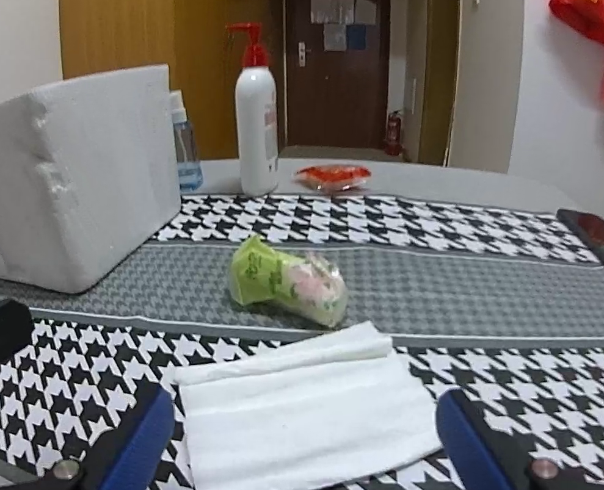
Q: What's the distance from my viewpoint to the spot at pixel (176, 133) in inches? A rough figure will do.
A: 17
Q: Please tell me the depth of the spot at pixel (436, 237) as seen from the camera. Measure in inches. A rough figure will do.
A: 13
Q: Does the spot at pixel (556, 165) sit beyond the 30 inches mark from the camera? (yes/no)
A: yes
Q: Determine the distance from the spot at pixel (429, 69) to the spot at pixel (176, 133). Measure in inches. A rough figure will do.
A: 102
